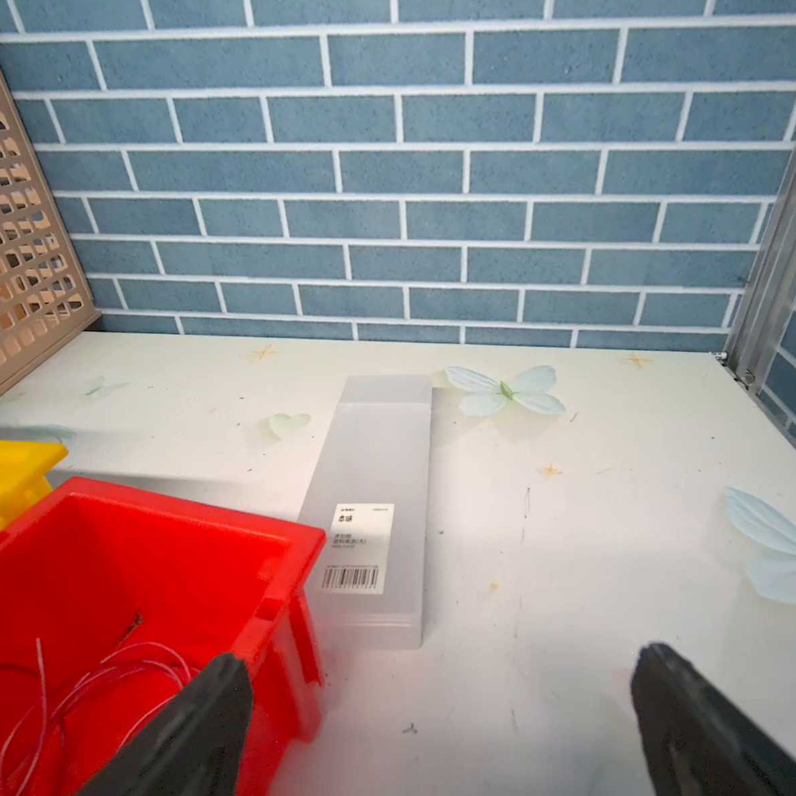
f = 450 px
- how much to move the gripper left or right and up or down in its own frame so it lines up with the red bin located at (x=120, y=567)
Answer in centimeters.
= 14.1 to the left and 6.4 down
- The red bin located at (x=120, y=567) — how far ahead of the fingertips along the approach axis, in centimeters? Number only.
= 8.9
